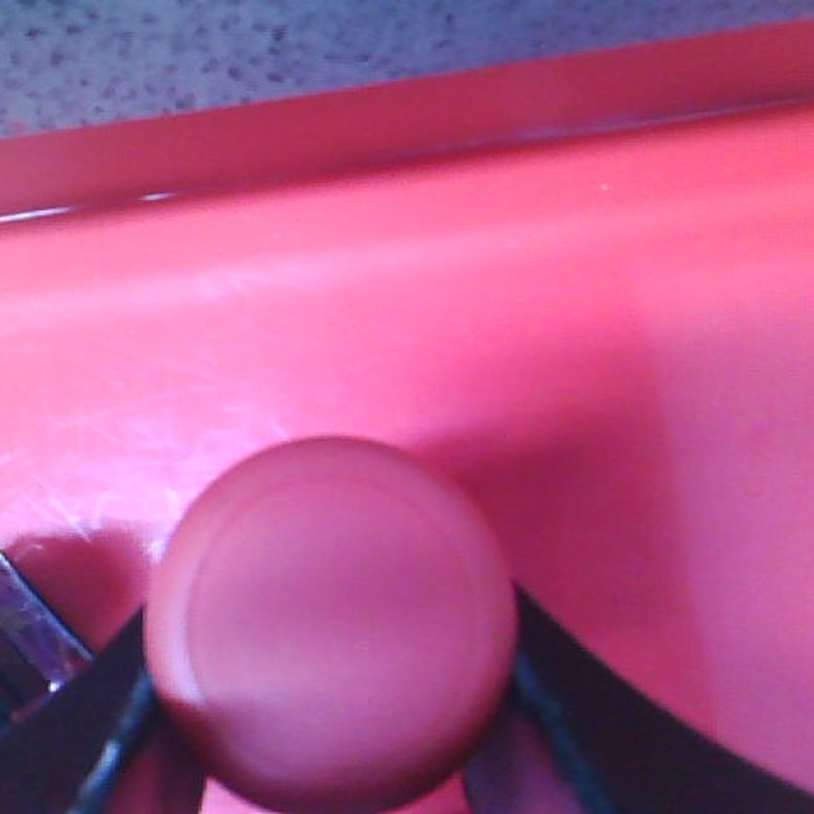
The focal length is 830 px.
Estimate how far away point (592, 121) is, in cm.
17.3
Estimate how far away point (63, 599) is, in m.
0.17
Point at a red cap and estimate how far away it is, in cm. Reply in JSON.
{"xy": [333, 609], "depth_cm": 8.0}
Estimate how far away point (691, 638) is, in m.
0.17
